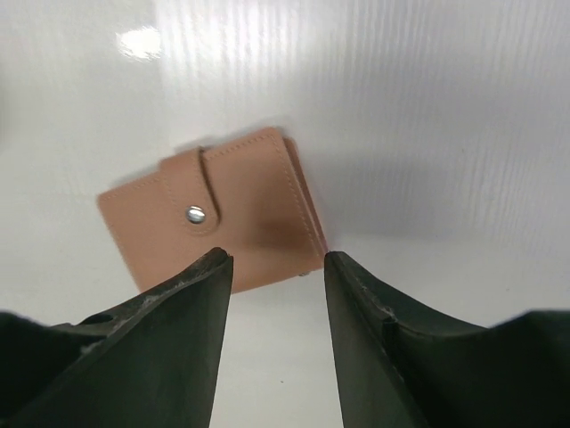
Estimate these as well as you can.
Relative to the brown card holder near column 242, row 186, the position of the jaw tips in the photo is lower.
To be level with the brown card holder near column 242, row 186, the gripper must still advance 4 cm.
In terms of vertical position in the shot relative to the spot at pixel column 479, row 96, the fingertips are further down.
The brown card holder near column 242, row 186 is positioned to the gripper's left.
